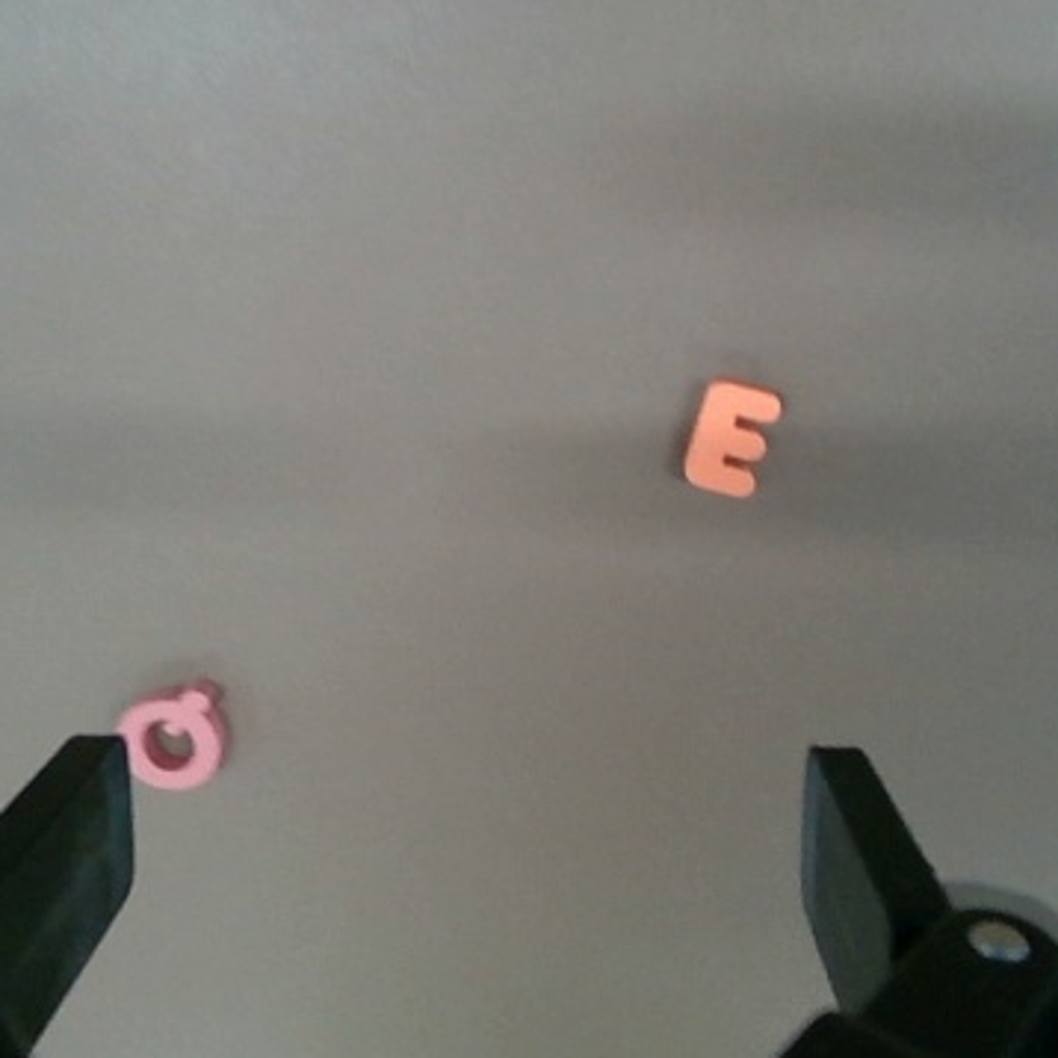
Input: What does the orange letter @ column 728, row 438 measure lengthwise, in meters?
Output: about 0.033 m
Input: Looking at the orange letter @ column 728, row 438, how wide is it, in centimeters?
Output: about 2.2 cm
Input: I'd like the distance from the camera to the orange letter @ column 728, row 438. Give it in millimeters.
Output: about 324 mm
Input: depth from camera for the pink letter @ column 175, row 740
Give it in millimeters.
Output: about 369 mm
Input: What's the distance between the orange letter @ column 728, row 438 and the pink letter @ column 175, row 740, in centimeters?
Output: about 20.3 cm
